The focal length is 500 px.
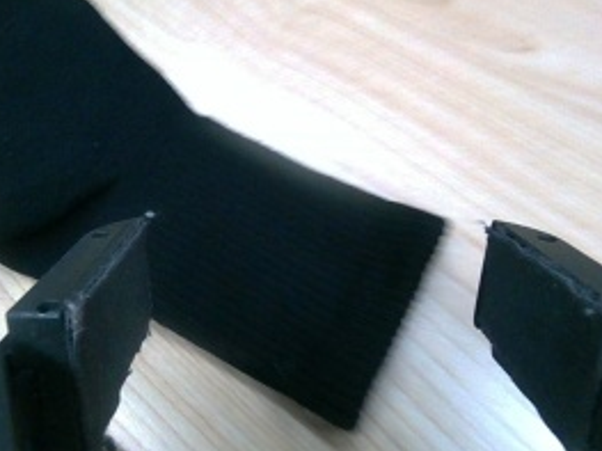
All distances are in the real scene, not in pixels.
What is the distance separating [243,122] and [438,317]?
0.10m

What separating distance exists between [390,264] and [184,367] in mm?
72

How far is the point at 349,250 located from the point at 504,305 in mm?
73

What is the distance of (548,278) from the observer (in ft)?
0.27

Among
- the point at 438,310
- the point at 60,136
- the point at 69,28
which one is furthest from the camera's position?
the point at 69,28

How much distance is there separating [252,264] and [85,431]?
9.7 centimetres

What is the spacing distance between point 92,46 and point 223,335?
0.14 m

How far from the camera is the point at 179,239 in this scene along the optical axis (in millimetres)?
165

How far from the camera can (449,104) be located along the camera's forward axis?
0.20m

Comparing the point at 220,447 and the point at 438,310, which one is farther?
the point at 438,310

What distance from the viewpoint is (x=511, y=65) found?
0.686 feet

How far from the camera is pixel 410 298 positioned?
0.16 m

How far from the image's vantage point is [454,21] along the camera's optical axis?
8.67 inches

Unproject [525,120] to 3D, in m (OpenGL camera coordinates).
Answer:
(0.085, 0.040, -0.196)

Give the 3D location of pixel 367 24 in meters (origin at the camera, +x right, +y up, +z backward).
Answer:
(0.028, 0.087, -0.218)

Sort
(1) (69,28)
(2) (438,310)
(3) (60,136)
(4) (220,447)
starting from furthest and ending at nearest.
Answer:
(1) (69,28), (3) (60,136), (2) (438,310), (4) (220,447)

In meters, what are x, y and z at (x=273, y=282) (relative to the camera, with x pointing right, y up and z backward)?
(-0.009, -0.018, -0.159)

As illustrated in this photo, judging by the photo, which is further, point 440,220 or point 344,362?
point 440,220

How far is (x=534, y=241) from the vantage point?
0.09 m

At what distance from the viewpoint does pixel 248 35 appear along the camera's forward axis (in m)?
0.21

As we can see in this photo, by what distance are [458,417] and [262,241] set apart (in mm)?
79

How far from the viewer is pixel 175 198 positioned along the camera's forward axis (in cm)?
17.2

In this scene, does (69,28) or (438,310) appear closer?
(438,310)
